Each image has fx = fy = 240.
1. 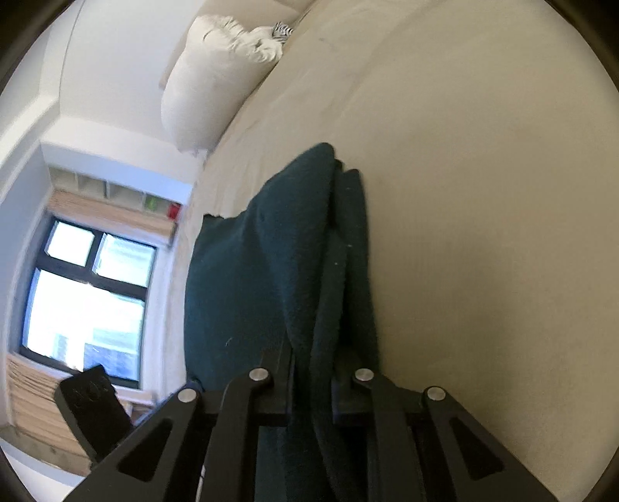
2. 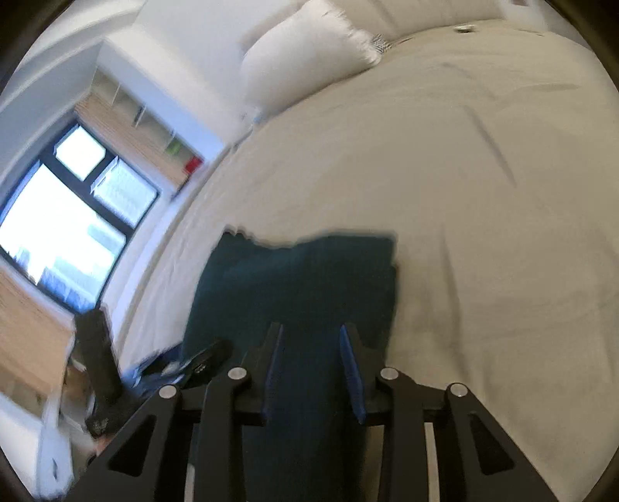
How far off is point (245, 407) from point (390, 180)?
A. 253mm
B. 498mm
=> A.
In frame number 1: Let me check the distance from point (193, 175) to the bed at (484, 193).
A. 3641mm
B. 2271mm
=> B.
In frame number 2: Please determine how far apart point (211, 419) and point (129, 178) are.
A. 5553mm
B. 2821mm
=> B.
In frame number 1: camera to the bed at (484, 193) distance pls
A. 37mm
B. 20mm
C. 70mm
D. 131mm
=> C.
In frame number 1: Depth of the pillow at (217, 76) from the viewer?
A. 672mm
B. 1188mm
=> A.
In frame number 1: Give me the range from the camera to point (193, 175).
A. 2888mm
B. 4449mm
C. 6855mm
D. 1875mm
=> D.
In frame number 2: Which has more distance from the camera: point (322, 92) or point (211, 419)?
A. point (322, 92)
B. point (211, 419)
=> A.
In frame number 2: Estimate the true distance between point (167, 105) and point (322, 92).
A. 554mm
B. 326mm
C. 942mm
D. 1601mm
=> D.
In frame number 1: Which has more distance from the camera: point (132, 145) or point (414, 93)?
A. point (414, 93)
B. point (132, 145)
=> B.
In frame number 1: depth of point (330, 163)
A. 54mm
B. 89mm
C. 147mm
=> C.
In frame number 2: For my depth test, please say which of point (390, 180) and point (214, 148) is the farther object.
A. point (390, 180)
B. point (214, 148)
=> B.
